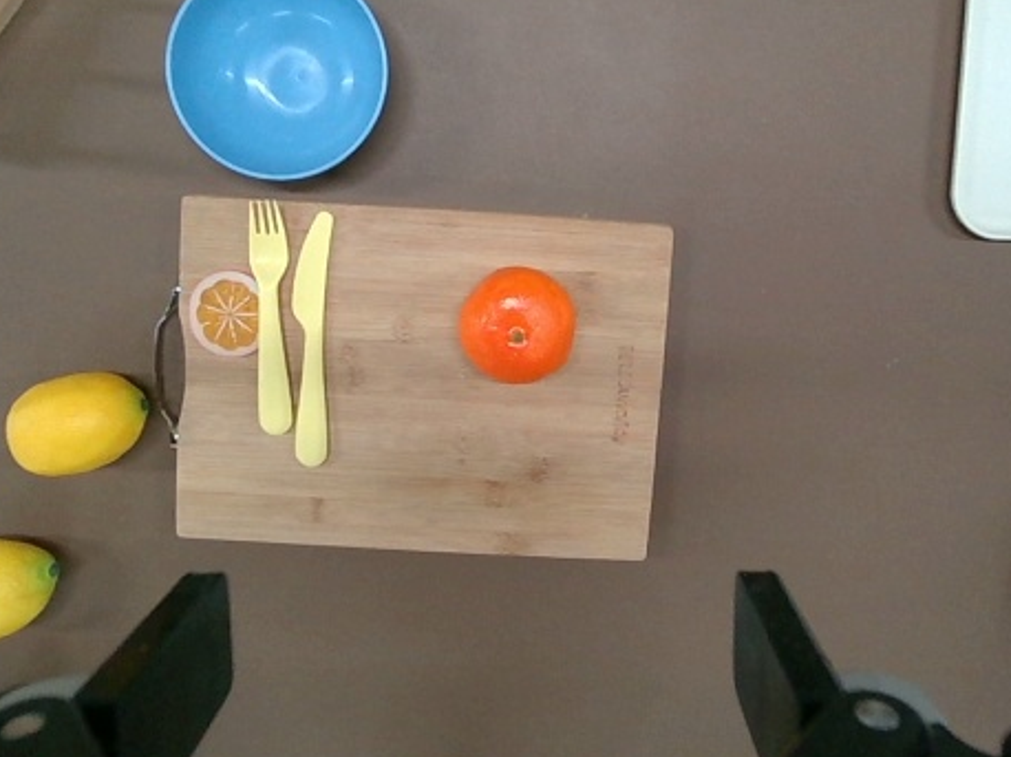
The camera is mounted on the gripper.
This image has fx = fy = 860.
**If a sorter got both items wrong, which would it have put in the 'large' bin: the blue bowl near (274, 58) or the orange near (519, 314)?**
the orange

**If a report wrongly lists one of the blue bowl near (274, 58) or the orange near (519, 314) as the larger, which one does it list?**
the orange

